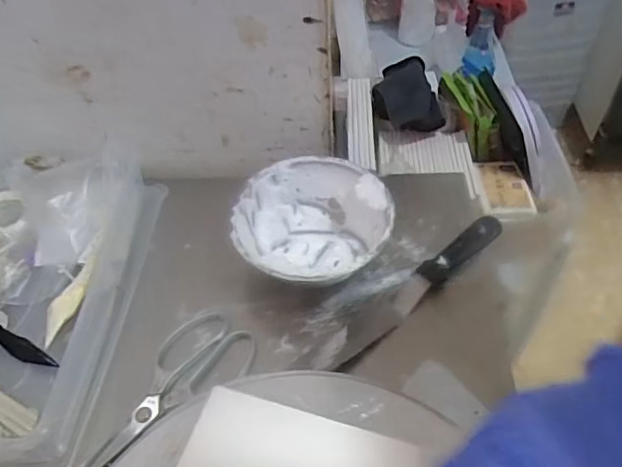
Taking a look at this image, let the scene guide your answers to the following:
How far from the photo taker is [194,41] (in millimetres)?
563

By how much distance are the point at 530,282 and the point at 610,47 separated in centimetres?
106.2

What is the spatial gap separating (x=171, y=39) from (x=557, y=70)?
141.1cm

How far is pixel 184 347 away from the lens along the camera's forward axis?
532 mm

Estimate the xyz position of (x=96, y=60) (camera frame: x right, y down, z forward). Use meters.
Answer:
(-0.234, -0.189, 0.584)

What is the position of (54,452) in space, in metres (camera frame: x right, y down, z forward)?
(-0.219, 0.187, 0.456)

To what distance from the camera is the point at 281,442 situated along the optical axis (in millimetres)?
327

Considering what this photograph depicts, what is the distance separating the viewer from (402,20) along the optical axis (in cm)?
129.6

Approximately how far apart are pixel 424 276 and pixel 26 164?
0.496 metres

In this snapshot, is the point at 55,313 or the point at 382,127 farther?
the point at 382,127

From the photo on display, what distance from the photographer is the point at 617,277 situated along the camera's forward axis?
4.787 ft

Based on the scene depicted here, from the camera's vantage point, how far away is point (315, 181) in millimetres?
622

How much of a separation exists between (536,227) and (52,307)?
670mm

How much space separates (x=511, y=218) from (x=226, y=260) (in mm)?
434

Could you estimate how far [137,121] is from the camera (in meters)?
0.644

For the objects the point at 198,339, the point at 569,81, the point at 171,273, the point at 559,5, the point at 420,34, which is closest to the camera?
the point at 198,339

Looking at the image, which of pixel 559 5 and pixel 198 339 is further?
pixel 559 5

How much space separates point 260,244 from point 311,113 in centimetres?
16.5

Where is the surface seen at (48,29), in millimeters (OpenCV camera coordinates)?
(-274, -212, 556)

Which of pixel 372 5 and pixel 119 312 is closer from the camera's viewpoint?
pixel 119 312

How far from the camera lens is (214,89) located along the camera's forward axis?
1.988ft

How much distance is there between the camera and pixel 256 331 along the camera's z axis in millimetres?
541

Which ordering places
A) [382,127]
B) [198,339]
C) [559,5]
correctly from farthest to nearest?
[559,5] → [382,127] → [198,339]
